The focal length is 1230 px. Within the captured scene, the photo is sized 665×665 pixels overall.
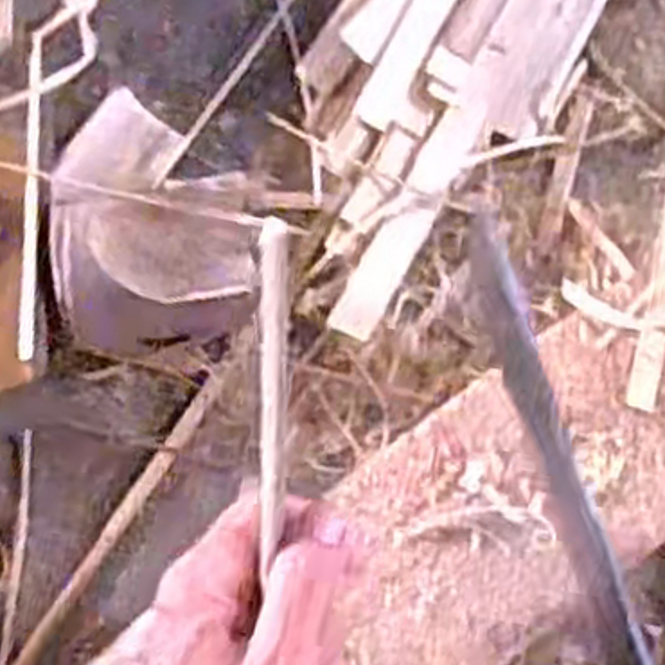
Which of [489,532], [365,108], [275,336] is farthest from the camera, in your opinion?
[365,108]

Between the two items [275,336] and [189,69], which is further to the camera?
[189,69]

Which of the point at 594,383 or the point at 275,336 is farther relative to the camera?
the point at 594,383

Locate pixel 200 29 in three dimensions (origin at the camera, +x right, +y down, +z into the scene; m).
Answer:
(-0.075, -0.173, 0.720)

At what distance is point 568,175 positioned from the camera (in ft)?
2.262

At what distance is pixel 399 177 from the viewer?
2.182 ft

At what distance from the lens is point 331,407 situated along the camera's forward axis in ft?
2.130

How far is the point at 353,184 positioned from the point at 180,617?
0.325 metres

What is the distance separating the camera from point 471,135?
26.32 inches

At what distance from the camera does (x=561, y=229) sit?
26.80 inches

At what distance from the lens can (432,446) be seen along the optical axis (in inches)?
23.70

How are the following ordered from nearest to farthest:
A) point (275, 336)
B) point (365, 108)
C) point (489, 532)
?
point (275, 336) < point (489, 532) < point (365, 108)

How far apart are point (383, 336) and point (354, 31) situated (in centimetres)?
16.8

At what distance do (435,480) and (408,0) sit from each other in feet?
0.868

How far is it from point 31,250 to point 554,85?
11.82 inches

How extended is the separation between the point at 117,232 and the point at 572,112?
0.261 m

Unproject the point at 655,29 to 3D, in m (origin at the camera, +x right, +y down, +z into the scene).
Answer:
(0.184, -0.172, 0.707)

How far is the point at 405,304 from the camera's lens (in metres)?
0.661

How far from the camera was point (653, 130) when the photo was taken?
693 mm

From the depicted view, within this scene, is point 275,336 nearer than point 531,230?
Yes

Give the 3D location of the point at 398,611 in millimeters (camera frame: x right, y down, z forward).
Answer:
(32, 135, 583)

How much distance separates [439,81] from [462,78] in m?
0.013

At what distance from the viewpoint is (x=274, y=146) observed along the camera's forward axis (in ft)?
2.300
